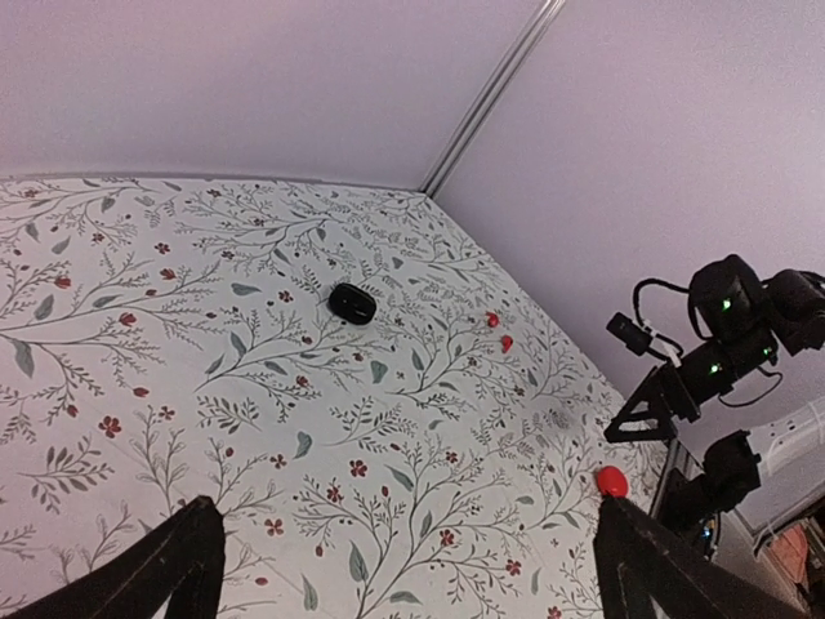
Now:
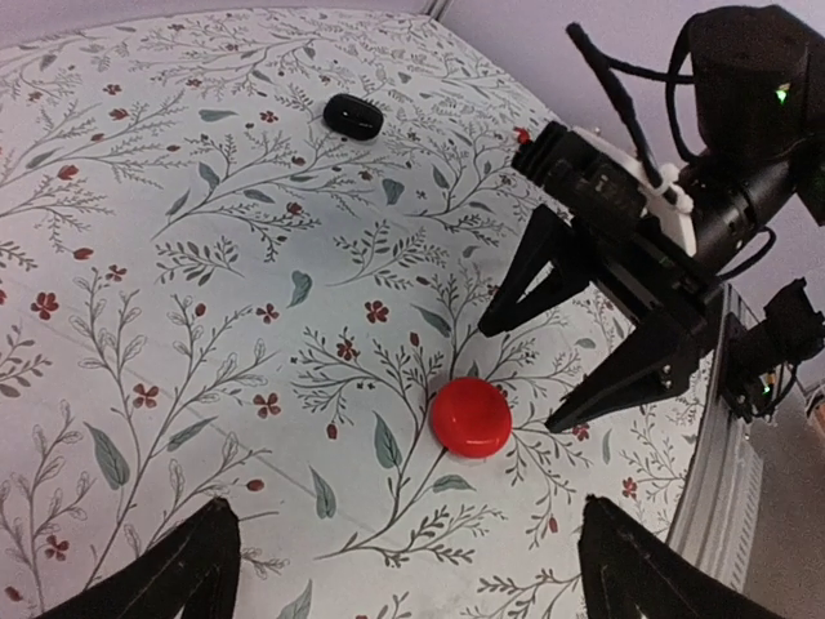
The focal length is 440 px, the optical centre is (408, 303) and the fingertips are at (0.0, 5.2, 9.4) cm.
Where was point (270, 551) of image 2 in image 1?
out of view
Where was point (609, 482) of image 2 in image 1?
[535, 609]
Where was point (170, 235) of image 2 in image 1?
[208, 390]
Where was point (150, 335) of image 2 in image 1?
[191, 465]
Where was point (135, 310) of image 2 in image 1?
[181, 444]
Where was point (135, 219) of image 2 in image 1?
[182, 372]
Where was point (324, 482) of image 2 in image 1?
[310, 586]
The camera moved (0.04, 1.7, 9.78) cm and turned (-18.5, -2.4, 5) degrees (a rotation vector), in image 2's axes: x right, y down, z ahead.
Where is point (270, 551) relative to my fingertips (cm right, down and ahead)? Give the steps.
In image 1: out of view, so can't triangulate
Depth ≈ 17.2 cm
Right of the camera ≈ -6.3 cm
Down from the camera ≈ 11.3 cm
From the fingertips = (right, down, depth) - fingertips = (-6.3, 11.3, 17.2) - (0.0, 5.2, 9.4) = (-6.3, 6.1, 7.8) cm
Between the fingers? no
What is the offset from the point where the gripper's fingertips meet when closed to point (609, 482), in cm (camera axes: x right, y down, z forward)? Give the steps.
In image 1: (535, 609)
Lens distortion: too large to triangulate
Depth ≈ 27.5 cm
Right of the camera ≈ 14.3 cm
Down from the camera ≈ 12.8 cm
From the fingertips = (right, down, depth) - fingertips = (14.3, 12.8, 27.5) - (0.0, 5.2, 9.4) = (14.3, 7.6, 18.1) cm
Between the fingers? no
